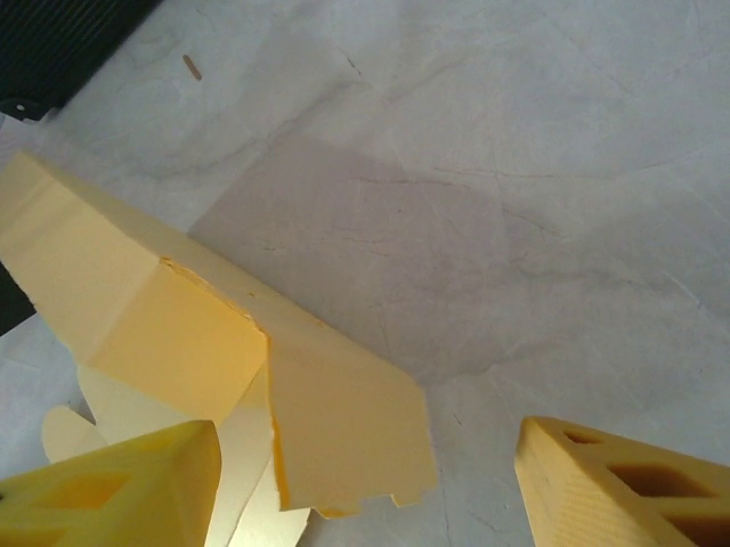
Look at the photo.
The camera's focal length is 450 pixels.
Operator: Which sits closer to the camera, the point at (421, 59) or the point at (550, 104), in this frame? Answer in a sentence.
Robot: Pretty sure it's the point at (550, 104).
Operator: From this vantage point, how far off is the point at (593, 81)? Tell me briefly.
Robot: About 17.9 centimeters.
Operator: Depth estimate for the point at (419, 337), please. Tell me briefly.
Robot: Depth: 19.2 centimeters.
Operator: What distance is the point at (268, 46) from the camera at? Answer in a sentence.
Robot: The point at (268, 46) sits about 29.7 centimeters away.
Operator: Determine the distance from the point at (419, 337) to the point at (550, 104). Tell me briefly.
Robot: 11.3 centimeters
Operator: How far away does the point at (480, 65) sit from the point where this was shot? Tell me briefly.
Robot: Maybe 20.8 centimeters.
